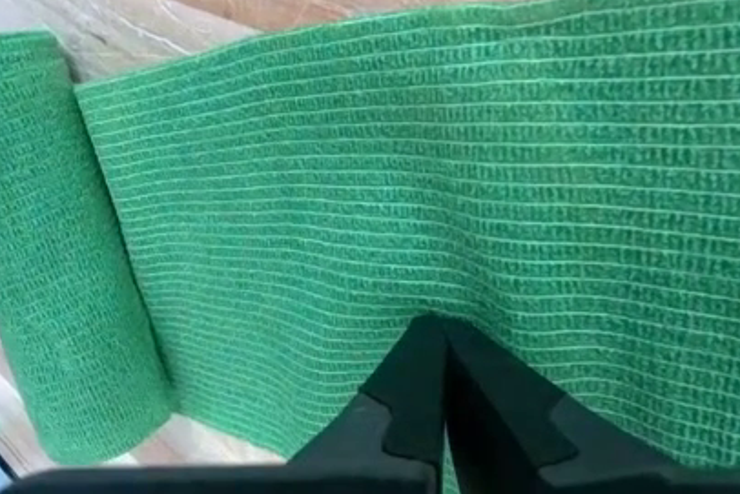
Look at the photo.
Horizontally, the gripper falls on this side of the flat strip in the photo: left
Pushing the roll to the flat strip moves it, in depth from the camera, closer
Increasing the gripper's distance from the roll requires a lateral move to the right.
